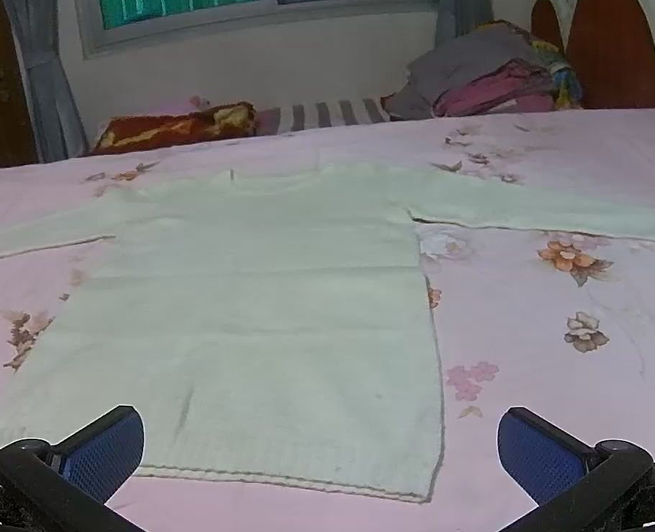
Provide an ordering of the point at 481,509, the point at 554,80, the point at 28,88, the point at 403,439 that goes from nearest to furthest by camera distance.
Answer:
the point at 481,509 < the point at 403,439 < the point at 554,80 < the point at 28,88

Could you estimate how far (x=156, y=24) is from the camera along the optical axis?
2086mm

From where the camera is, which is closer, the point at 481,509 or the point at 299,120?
the point at 481,509

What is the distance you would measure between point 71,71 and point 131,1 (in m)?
0.411

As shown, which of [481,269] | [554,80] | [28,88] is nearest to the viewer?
[481,269]

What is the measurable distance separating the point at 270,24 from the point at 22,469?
230.8 cm

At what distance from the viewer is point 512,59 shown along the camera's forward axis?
1625mm

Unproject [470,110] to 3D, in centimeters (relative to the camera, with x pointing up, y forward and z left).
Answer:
(49.8, 162.7, -45.7)

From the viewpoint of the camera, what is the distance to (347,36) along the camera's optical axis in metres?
2.148

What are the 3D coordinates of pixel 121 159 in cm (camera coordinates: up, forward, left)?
(19.7, 91.9, 37.6)

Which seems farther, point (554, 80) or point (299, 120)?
point (299, 120)

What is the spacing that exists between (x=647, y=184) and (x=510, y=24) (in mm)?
1652

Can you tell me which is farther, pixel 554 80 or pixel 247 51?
pixel 247 51

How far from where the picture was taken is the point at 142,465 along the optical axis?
0.321 meters

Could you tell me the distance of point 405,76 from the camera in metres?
2.229

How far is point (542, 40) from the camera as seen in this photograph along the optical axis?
1.793 meters

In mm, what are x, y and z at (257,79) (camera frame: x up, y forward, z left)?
(810, 2210, 302)

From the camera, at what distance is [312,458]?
1.055 ft

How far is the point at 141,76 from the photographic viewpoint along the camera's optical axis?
2159mm

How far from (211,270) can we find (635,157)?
2.137ft

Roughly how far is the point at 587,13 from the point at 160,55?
171.9cm

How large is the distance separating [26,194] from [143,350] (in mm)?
560

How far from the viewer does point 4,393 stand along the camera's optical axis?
385mm
